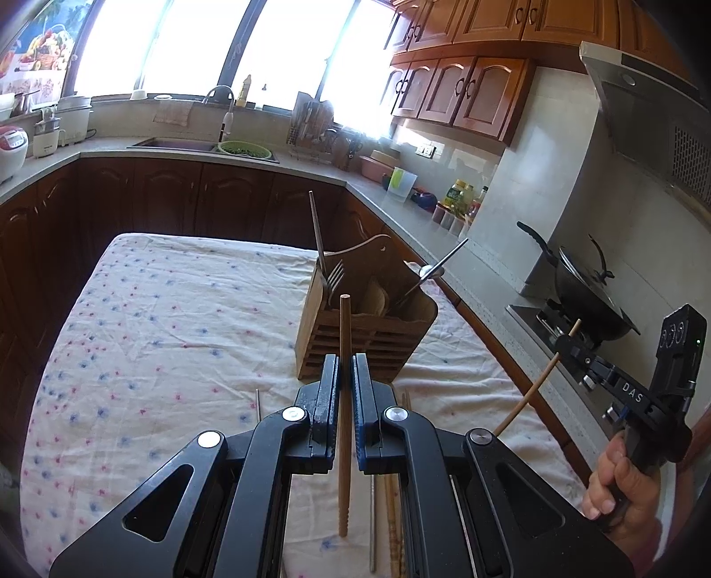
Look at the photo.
(1) Which would the camera see as farther away: the point at (490, 194) or the single thin metal chopstick at (257, 403)?
Solution: the point at (490, 194)
(2) How do the flowered white cloth at (177, 320) and the fork at (333, 277) compare, which is closer to the camera?
Solution: the fork
(3) I want the one farther from the camera, the spoon at (433, 271) or the stove at (546, 331).
Solution: the stove
(4) which one is more distant the wooden utensil holder at (365, 331) or the point at (381, 130)
Solution: the point at (381, 130)
(5) What's the distance to the point at (463, 75) from the camera position? No need to be exact.
Solution: 890mm
(6) Is the camera more than 2000mm away from the point at (192, 128)? Yes or no?
Solution: no
